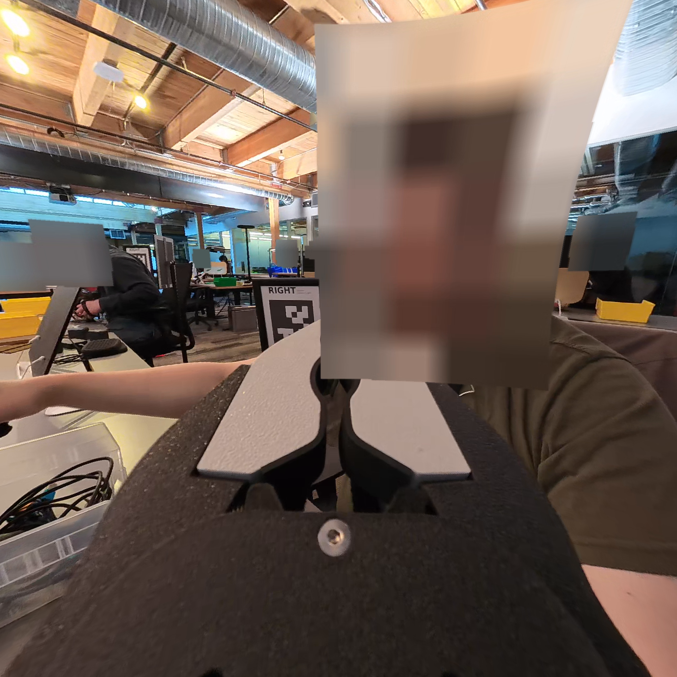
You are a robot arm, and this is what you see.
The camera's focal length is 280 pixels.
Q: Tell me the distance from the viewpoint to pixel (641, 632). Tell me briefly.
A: About 7.9 inches from the camera.
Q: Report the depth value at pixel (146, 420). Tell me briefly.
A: Roughly 26.2 inches from the viewpoint.
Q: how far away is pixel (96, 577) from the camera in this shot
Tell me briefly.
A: Estimated at 1.9 inches.
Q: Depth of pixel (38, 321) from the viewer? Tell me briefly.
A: Depth: 59.6 inches.
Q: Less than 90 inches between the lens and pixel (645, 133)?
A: no
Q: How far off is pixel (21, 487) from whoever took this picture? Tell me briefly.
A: Roughly 16.5 inches.
